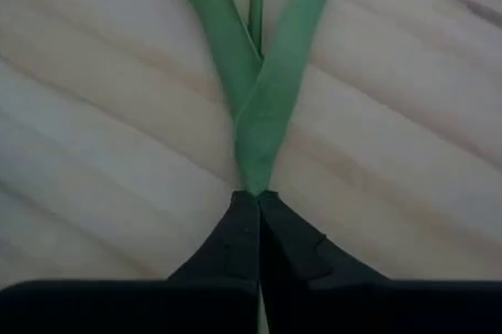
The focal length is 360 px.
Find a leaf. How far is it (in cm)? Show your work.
Position in the image: (263, 118)
Endpoints: (265, 59), (303, 72)
Span in the image = sqrt((303 - 265)^2 + (72 - 59)^2) = 40 px
Real span: about 1.3 cm
Distance from the camera = focal length * real span / span in the image = 360 * 1.3 / 40 = 11.7 cm
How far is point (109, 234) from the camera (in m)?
0.110
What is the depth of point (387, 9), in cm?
12.5
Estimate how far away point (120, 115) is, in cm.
11.9
